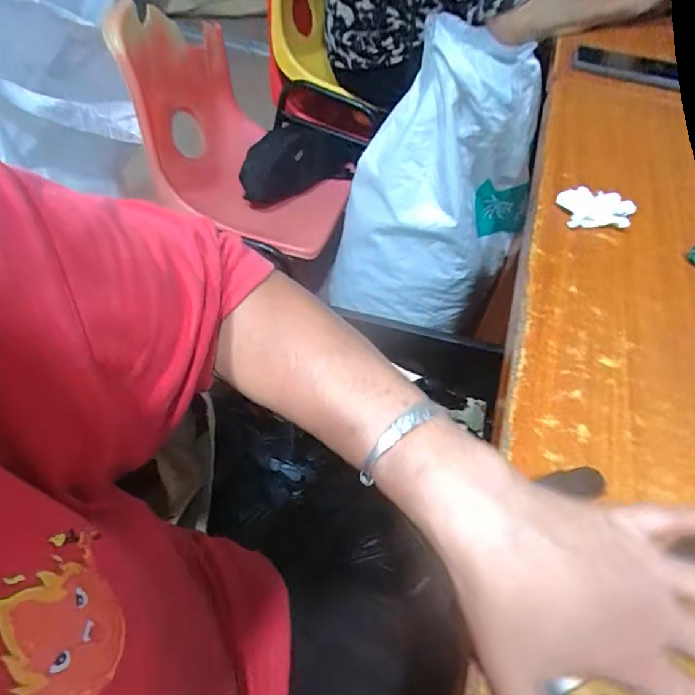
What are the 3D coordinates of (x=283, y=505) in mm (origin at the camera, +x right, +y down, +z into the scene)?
(-89, 220, 645)

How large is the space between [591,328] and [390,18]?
790mm

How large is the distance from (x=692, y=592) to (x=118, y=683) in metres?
0.26

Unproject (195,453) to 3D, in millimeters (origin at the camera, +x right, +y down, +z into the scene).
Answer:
(-232, 162, 707)

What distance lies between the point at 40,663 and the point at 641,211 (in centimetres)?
60.3

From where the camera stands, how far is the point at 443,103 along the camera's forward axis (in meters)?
0.65

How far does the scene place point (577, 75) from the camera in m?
0.71

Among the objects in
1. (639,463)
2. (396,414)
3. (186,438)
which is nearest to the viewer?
(396,414)

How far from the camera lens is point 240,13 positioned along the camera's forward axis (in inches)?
91.21

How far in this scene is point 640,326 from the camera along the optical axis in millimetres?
398

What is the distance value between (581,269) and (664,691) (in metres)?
0.33

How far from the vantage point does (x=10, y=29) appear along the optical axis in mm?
643

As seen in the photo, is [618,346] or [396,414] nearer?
[396,414]

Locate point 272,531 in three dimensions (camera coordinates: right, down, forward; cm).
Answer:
(-10.1, 25.0, 62.8)

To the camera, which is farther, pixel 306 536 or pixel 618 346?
pixel 306 536

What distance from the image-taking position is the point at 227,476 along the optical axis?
67.9 cm

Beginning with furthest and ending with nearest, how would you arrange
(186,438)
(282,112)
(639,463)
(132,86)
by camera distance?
(282,112)
(132,86)
(186,438)
(639,463)

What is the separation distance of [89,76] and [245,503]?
0.75 metres

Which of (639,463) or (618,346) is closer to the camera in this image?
(639,463)

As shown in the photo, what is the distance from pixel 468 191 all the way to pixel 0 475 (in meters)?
0.70

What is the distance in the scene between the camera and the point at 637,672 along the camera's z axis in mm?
203

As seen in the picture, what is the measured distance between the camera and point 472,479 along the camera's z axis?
22.3cm

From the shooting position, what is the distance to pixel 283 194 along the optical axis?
98.0 cm
